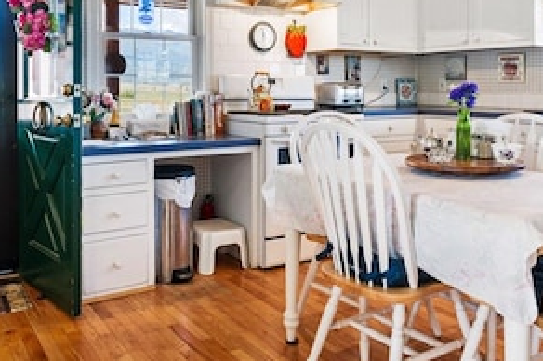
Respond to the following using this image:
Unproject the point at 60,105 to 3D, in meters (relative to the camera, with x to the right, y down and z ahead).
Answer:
(-1.10, -0.40, 3.15)

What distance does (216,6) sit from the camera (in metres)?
4.16

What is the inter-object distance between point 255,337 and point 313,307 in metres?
0.47

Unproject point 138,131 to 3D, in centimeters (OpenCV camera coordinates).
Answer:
(-87, -33, 394)

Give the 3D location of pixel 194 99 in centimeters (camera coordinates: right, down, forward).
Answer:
(-51, -55, 399)

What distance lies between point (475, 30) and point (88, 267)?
307 centimetres

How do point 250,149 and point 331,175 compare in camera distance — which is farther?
point 250,149

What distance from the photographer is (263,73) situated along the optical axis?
4244 mm

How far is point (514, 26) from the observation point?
13.1ft

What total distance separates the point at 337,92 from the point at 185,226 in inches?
61.0

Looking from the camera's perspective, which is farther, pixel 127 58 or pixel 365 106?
pixel 365 106

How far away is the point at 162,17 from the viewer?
4.03m

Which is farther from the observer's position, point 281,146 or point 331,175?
point 281,146

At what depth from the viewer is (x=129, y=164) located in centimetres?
337

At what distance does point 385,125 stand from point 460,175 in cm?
225

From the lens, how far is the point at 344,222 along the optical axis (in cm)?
212

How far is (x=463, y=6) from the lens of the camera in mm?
4329

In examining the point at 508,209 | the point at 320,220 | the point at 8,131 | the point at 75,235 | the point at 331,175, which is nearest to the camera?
the point at 508,209

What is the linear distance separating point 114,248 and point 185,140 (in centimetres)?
76

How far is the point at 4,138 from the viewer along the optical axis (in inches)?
146

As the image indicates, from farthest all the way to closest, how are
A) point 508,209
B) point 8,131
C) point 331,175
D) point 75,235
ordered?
point 8,131 > point 75,235 > point 331,175 > point 508,209

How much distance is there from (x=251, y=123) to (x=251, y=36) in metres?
0.87

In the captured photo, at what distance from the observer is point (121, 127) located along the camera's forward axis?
3.91 meters
